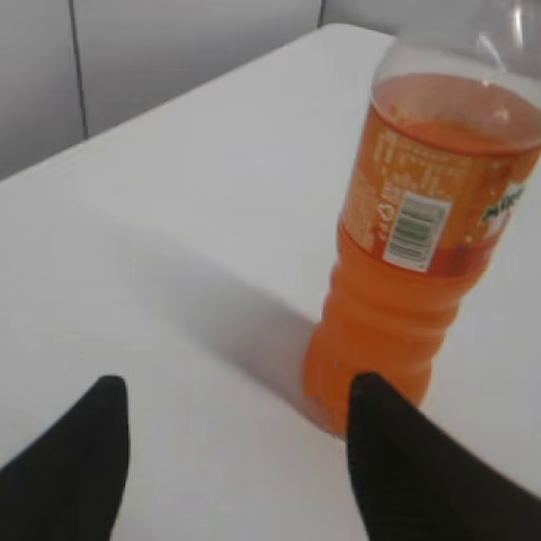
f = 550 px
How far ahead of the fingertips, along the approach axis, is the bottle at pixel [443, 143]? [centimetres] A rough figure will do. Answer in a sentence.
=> Counting only the direction the gripper points, the bottle at pixel [443, 143] is ahead of the jaw tips by 8 cm.
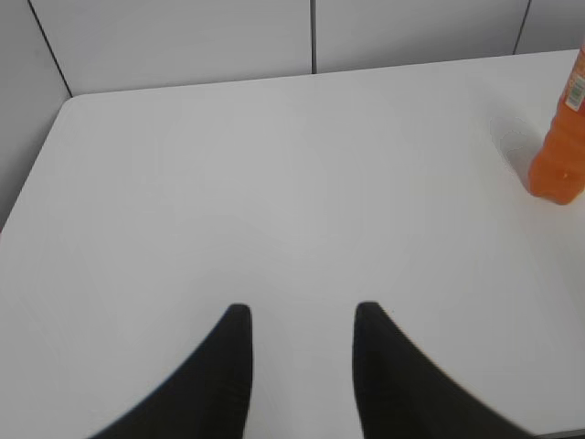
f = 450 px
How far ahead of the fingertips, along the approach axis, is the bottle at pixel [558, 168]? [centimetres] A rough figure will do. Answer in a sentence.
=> Counting only the direction the gripper points, the bottle at pixel [558, 168] is ahead of the jaw tips by 35 cm.
